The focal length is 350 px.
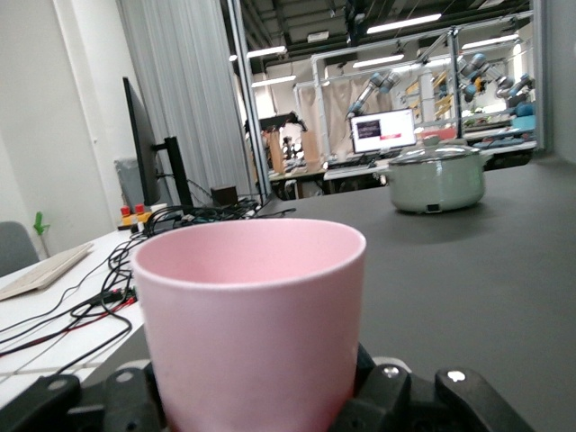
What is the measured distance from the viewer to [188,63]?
259.0 cm

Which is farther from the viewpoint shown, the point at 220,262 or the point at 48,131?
the point at 48,131

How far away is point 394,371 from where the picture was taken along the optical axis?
4.43 inches

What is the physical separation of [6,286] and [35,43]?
202.8 cm

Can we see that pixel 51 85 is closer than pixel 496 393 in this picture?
No

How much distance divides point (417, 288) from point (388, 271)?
81mm

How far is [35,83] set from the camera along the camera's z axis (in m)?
2.201

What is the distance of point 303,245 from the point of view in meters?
0.135

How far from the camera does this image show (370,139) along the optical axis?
297.2cm

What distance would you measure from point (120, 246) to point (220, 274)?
1187 mm

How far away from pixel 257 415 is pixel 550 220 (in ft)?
2.589

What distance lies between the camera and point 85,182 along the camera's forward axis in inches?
90.08

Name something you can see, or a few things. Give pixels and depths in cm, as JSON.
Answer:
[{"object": "pink cup", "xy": [251, 315], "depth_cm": 8.3}]

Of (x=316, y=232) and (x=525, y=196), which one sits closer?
(x=316, y=232)

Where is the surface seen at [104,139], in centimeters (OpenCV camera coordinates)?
(-119.8, -52.0, 222.9)

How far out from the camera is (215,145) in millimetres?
2689

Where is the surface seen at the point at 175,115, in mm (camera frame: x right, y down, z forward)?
(-887, -804, 2682)

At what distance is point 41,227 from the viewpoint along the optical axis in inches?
92.20
